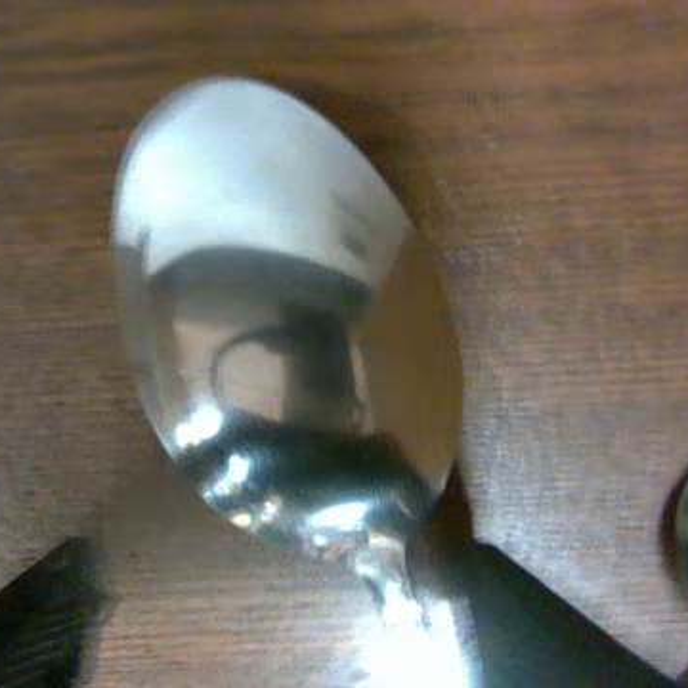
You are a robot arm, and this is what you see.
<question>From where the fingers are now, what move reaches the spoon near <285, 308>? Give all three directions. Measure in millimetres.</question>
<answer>right: 2 mm, up: 43 mm, forward: 0 mm</answer>
